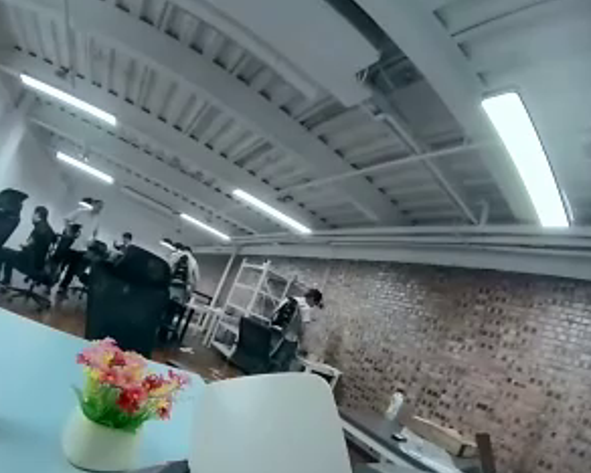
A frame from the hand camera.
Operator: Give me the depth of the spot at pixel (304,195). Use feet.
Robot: 15.0 ft
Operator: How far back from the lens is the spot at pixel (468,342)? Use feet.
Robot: 8.9 ft
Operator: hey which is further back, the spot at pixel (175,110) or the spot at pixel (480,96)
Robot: the spot at pixel (175,110)
